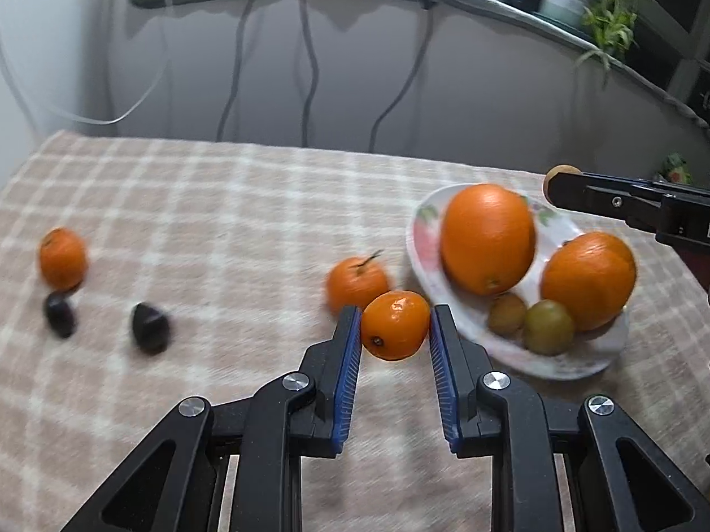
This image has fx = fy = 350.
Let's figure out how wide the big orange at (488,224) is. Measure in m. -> 0.061 m.
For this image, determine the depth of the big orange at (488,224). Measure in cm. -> 20.0 cm.
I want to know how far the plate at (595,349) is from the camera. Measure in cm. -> 18.8 cm.
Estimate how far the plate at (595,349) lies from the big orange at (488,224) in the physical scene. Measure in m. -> 0.111 m.
